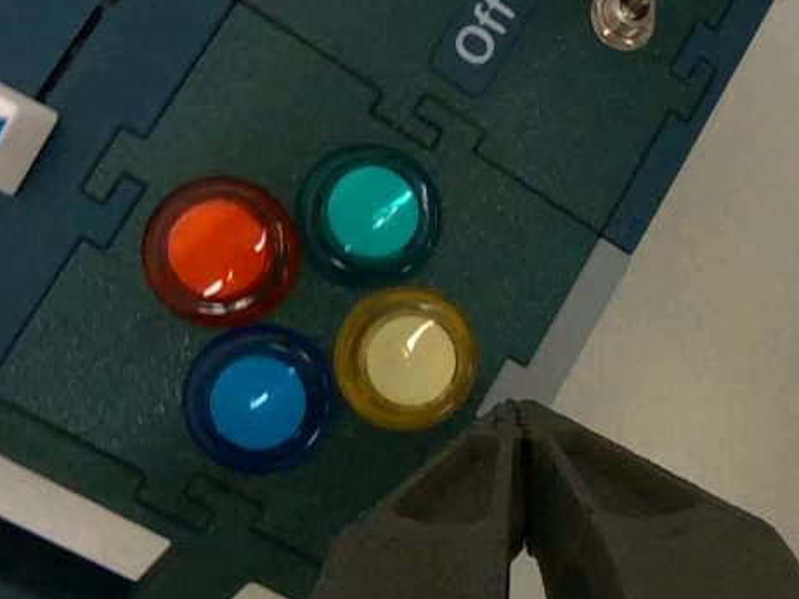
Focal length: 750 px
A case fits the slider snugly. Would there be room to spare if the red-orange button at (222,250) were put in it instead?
no
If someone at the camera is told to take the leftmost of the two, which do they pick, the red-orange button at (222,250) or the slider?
the slider
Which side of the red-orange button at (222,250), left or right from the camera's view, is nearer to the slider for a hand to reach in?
left
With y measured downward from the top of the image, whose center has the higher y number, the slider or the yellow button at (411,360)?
the yellow button
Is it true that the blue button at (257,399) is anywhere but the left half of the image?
no
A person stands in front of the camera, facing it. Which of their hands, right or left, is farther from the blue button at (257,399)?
left
